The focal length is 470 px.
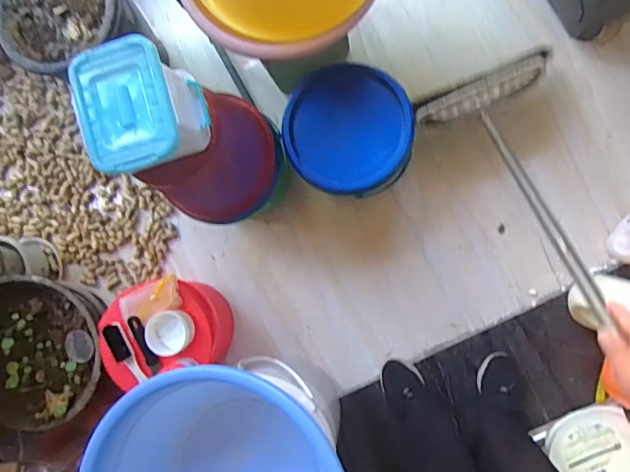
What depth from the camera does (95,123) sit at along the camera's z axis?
2.127ft

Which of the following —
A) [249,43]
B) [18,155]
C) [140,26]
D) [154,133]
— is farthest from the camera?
[18,155]

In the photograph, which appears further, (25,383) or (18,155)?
(18,155)

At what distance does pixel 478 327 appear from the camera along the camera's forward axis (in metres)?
1.113

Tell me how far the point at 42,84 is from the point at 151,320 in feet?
2.402

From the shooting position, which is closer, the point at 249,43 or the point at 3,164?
the point at 249,43

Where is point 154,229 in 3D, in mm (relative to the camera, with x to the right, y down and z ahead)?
(-417, -16, 1211)

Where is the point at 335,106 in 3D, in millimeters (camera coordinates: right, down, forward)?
(42, -264, 951)

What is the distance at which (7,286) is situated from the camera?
102.3 centimetres

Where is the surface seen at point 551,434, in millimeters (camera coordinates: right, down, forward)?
(532, 447, 1050)

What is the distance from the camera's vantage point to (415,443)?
103.9cm

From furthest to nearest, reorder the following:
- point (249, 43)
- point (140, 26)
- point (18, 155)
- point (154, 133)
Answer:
point (18, 155)
point (140, 26)
point (249, 43)
point (154, 133)

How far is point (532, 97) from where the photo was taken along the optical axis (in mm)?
1083

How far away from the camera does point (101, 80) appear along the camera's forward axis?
643 mm

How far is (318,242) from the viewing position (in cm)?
116.5

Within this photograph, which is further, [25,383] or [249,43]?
[25,383]

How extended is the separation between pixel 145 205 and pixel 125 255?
0.147 m

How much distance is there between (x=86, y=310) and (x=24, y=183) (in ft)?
1.495

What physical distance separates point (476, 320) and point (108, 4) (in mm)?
1045

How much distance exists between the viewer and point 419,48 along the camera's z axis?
1135mm

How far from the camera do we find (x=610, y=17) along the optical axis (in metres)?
1.052

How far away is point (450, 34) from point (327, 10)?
1.504 feet

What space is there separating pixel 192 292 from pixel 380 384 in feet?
1.631
